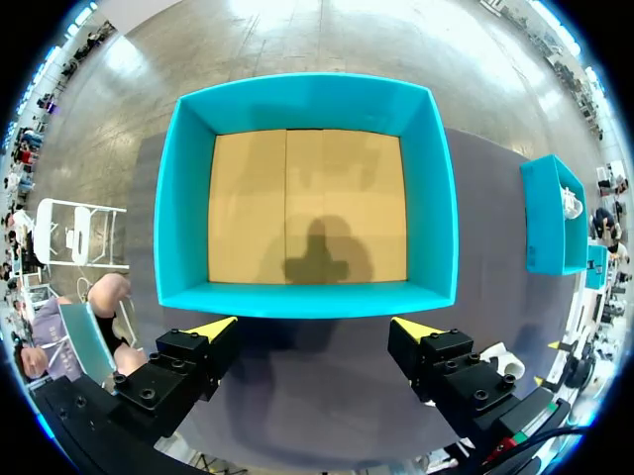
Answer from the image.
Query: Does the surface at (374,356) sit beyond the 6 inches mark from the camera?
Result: Yes
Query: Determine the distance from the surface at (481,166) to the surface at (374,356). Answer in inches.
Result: 18.8
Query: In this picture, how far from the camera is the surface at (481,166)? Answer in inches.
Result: 13.7
